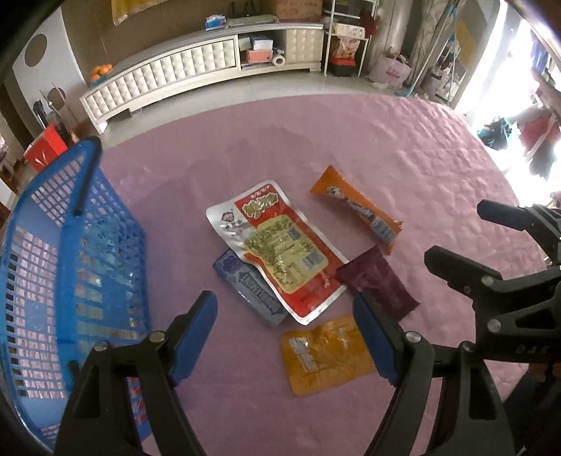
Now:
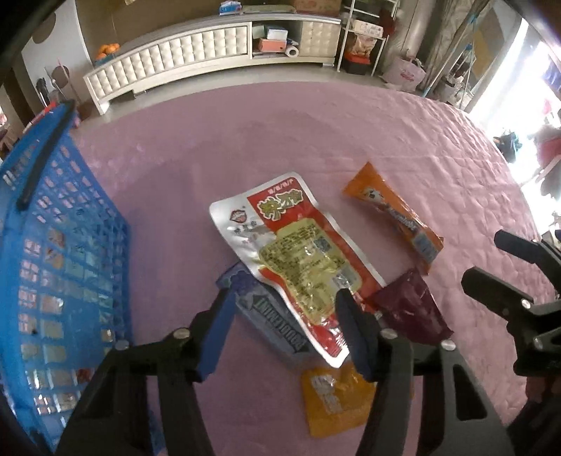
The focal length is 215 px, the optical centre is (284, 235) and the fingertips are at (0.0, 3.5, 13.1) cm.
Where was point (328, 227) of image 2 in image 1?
[298, 220]
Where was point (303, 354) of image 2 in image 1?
[278, 316]
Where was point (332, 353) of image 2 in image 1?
[301, 314]
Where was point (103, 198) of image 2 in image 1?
[124, 210]
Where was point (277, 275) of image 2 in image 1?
[257, 258]
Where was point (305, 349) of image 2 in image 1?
[280, 311]
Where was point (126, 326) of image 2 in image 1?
[144, 309]
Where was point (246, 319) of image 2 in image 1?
[234, 290]
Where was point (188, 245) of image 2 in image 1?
[191, 241]
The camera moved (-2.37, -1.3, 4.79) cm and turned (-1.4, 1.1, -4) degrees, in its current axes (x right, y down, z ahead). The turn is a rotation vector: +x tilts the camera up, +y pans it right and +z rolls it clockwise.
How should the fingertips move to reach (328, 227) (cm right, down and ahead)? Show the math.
Same point in image 1: (298, 220)
Lens distortion: small
With the camera's turn undone = (298, 220) rotated by (1.4, -1.1, 4) degrees = (295, 216)
Parallax in x = 295 - 328 = -33 px
Pixels from centre = 295 - 284 = 11 px
Depth = (focal length · move right - pixels from centre · move ahead) / parallax = (215 · (-2.37) - 11 · 4.79) / (-33) = (-509.55 - 52.69) / (-33) = -562.24 / (-33) = 17.0 cm
Right of the camera = (x - centre x) · depth / focal length = (328 - 284) · 17.0 / 215 = 3.5 cm
Down from the camera = (y - centre y) · depth / focal length = (227 - 235) · 17.0 / 215 = -0.6 cm
Offset = (right, down, depth) - fingertips = (3.5, -0.6, 17.0) - (0.0, 3.5, 13.1) = (3.5, -4.1, 3.9) cm
Would the fingertips close on that exact spot? no
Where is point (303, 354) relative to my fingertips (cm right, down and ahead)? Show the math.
Same point in image 1: (278, 316)
Lens distortion: too large to triangulate
Estimated depth ≈ 11.9 cm
Right of the camera ≈ 1.2 cm
Down from the camera ≈ 7.4 cm
Offset = (right, down, depth) - fingertips = (1.2, 7.4, 11.9) - (0.0, 3.5, 13.1) = (1.2, 3.9, -1.2) cm
Would the fingertips close on that exact spot? no
